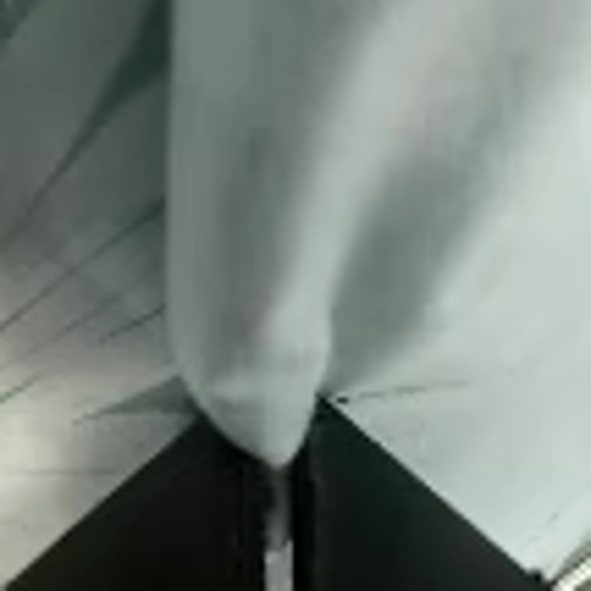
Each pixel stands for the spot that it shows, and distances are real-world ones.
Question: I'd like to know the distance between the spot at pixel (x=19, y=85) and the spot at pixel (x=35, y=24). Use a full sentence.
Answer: The spot at pixel (x=19, y=85) and the spot at pixel (x=35, y=24) are 6 mm apart.

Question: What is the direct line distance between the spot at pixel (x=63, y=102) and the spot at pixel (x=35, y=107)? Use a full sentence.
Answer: The actual distance between the spot at pixel (x=63, y=102) and the spot at pixel (x=35, y=107) is close to 3 mm.

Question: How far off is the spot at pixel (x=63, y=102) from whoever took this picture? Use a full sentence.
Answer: Seen from the camera, the spot at pixel (x=63, y=102) lies at a depth of 121 mm.

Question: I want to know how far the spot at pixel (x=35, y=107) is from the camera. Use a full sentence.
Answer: The spot at pixel (x=35, y=107) has a depth from the camera of 119 mm.

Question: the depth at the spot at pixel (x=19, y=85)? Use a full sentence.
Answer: The distance between the lens and the spot at pixel (x=19, y=85) is 117 mm.

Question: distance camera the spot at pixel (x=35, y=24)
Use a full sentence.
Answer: The camera depth at the spot at pixel (x=35, y=24) is 113 mm.

